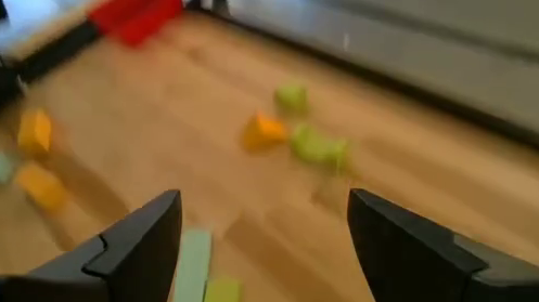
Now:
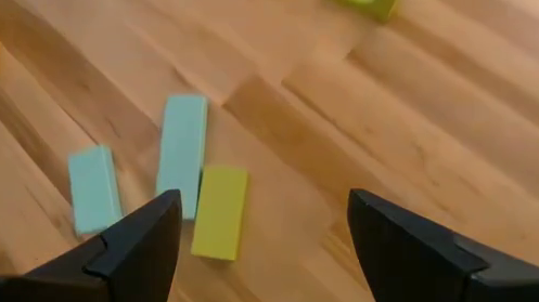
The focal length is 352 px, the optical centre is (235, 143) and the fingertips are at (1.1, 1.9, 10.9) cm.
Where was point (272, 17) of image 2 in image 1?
[258, 172]
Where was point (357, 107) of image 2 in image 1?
[319, 235]
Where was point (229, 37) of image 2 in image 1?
[227, 187]
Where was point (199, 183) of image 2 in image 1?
[203, 293]
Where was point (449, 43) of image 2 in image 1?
[388, 186]
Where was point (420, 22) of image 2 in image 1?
[363, 172]
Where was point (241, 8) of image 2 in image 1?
[236, 166]
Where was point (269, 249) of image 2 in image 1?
out of view
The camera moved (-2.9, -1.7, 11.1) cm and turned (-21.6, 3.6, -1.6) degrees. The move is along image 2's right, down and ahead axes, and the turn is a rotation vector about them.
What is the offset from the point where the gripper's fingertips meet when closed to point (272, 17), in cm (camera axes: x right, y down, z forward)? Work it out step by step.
In image 1: (258, 172)
Lens distortion: small
Corrected for the turn = (258, 172) rotated by (21.6, -3.6, 1.6) degrees = (237, 37)
Parallax in x = 237 - 272 = -35 px
Pixels from centre = 237 - 235 = 2 px
Depth = (focal length × move right - pixels from centre × move ahead) / parallax = (352 × (-2.9) - 2 × 11.1) / (-35) = (-1020.8 - 22.2) / (-35) = -1043 / (-35) = 29.8 cm
Right of the camera = (x - centre x) × depth / focal length = (272 - 235) × 29.8 / 352 = 3.1 cm
Down from the camera = (y - centre y) × depth / focal length = (17 - 143) × 29.8 / 352 = -10.7 cm
Offset = (right, down, depth) - fingertips = (3.1, -10.7, 29.8) - (1.1, 1.9, 10.9) = (2.0, -12.6, 18.9) cm
If I closed now, would that point be between the fingertips? no
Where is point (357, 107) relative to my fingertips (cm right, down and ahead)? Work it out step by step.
In image 1: (319, 235)
Lens distortion: small
Corrected for the turn = (319, 235) rotated by (21.6, -3.6, 1.6) degrees = (293, 102)
Parallax in x = 293 - 357 = -64 px
Pixels from centre = 293 - 235 = 58 px
Depth = (focal length × move right - pixels from centre × move ahead) / parallax = (352 × (-2.9) - 58 × 11.1) / (-64) = (-1020.8 - 643.8) / (-64) = -1664.6 / (-64) = 26.0 cm
Right of the camera = (x - centre x) × depth / focal length = (357 - 235) × 26.0 / 352 = 9.0 cm
Down from the camera = (y - centre y) × depth / focal length = (107 - 143) × 26.0 / 352 = -2.7 cm
Offset = (right, down, depth) - fingertips = (9.0, -2.7, 26.0) - (1.1, 1.9, 10.9) = (7.9, -4.6, 15.1) cm
If I closed now, would that point be between the fingertips? no
